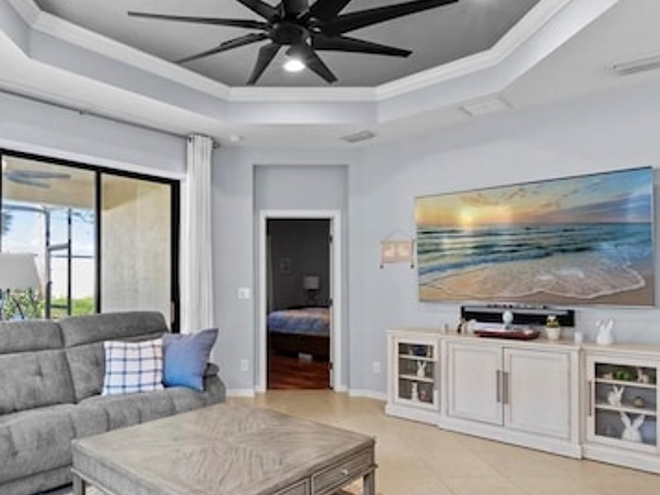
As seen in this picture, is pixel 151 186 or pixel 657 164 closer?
pixel 657 164

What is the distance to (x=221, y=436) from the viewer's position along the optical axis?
223 centimetres

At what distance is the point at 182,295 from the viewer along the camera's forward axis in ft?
16.0

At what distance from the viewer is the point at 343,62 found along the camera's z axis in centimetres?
414

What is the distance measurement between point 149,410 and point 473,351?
267cm

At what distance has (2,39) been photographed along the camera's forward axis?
2.77 metres

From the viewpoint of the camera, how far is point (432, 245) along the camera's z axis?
4911 millimetres

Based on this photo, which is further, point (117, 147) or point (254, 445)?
point (117, 147)

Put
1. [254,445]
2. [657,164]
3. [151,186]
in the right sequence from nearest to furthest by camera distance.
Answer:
1. [254,445]
2. [657,164]
3. [151,186]

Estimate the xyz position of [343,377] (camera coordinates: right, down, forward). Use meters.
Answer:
(0.12, 1.51, 5.52)

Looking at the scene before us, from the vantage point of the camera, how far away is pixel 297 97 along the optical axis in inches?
182

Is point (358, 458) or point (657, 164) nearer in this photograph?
point (358, 458)

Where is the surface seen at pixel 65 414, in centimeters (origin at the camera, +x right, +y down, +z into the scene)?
(-157, 99, 259)

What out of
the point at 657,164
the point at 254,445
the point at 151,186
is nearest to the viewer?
the point at 254,445

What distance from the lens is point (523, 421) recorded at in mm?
3901

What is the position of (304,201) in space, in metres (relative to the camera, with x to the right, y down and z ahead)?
(-0.33, -0.52, 5.61)

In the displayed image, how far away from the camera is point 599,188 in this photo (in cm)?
410

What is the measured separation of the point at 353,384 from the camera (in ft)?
17.8

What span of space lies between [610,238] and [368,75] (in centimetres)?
235

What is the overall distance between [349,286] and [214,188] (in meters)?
1.89

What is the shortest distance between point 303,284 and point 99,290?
5.97 meters

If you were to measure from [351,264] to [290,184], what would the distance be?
1.15 m

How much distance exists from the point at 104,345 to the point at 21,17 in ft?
7.41
